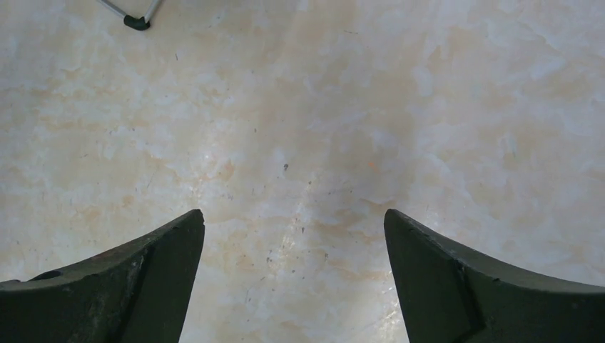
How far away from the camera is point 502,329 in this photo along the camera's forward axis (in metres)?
0.061

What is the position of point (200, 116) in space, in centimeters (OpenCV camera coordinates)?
(-9.8, -5.4, 29.5)

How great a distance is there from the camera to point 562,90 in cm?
22.8

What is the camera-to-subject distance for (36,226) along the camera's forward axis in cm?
33.6

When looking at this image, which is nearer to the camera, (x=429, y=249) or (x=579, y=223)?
(x=429, y=249)

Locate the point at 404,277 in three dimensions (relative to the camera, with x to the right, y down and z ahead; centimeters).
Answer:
(3.9, 4.0, 11.8)

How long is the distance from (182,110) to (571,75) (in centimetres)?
32.7

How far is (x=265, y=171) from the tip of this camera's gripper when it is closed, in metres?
0.134

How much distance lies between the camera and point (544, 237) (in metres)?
0.227

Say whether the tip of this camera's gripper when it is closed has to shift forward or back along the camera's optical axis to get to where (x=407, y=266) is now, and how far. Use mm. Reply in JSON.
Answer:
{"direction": "back", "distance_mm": 34}

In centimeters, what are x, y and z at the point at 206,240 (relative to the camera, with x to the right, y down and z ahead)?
(-9.0, 6.2, 28.9)

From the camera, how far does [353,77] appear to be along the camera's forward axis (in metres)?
0.264

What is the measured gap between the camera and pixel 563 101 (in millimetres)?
228

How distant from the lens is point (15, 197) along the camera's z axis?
1.128 feet

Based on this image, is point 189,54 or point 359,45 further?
point 189,54

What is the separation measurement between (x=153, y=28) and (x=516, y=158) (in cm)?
35.2

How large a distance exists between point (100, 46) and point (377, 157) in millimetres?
311

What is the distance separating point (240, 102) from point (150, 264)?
217 mm

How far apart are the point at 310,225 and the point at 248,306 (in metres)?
0.093

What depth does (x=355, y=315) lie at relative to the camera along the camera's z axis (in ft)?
0.838

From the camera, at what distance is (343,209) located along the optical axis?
10.28 inches

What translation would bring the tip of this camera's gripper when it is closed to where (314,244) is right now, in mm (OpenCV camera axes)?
(14, 40, 117)

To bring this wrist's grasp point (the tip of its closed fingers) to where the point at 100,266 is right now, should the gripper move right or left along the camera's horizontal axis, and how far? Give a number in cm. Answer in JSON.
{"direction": "left", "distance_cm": 4.7}

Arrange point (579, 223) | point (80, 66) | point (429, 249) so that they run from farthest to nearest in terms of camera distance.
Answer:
point (80, 66) → point (579, 223) → point (429, 249)

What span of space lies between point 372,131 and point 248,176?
116mm

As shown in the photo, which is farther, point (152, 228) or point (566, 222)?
point (152, 228)

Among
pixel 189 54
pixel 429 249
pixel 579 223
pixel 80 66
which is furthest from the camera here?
pixel 80 66
